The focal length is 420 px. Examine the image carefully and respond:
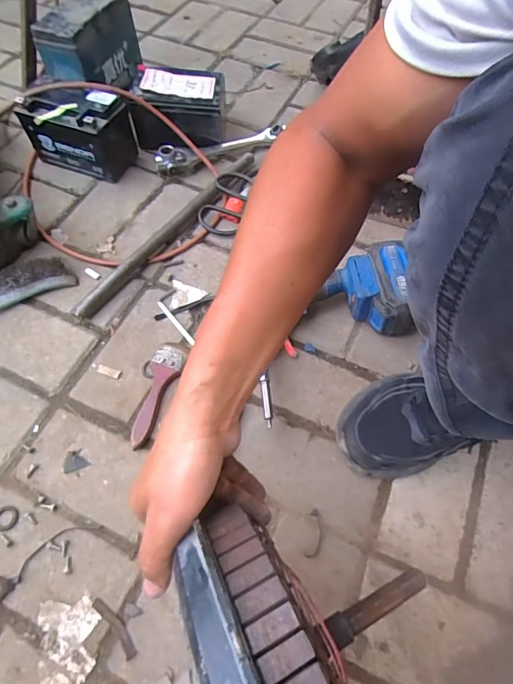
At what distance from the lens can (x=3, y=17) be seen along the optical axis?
0.944 metres

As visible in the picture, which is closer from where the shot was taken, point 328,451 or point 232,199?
point 328,451

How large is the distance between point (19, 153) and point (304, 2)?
0.751 metres

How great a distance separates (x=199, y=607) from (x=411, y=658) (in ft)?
1.004

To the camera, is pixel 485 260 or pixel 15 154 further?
pixel 15 154

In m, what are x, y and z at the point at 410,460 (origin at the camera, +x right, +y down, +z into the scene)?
(0.166, 0.126, 0.448)

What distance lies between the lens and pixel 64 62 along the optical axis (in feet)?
2.167

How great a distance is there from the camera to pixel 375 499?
1.560 ft

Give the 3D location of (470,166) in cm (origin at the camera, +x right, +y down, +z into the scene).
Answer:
(7.1, -5.8, 13.3)

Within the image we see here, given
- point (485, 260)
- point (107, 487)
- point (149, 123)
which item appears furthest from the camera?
point (149, 123)

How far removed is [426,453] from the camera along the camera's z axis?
444 mm

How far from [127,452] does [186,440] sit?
0.264 meters

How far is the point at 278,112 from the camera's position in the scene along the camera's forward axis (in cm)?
80.1

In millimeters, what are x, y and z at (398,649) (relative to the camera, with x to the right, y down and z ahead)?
(138, 296, 413)

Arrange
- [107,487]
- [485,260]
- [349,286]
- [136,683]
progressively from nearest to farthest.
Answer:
[485,260]
[136,683]
[107,487]
[349,286]

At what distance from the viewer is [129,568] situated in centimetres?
45.1

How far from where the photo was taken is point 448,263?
148 millimetres

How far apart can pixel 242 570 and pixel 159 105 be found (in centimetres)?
68.4

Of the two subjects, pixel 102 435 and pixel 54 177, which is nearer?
pixel 102 435

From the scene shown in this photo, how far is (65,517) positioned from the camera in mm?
475

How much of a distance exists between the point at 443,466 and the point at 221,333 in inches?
13.98

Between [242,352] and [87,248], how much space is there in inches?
18.11

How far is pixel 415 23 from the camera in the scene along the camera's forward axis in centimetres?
18.8
